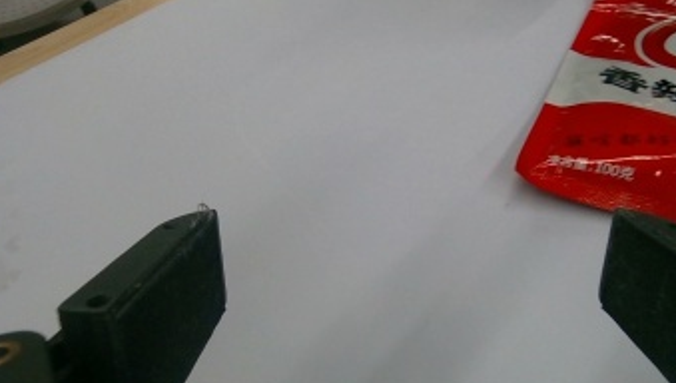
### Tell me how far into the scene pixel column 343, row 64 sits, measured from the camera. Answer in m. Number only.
0.294

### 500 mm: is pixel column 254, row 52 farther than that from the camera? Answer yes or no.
No.

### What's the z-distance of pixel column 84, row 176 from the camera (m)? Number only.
0.262

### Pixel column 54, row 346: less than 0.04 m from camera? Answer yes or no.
No.

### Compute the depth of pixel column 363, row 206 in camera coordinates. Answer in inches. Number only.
8.6

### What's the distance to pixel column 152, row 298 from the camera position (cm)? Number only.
7.0

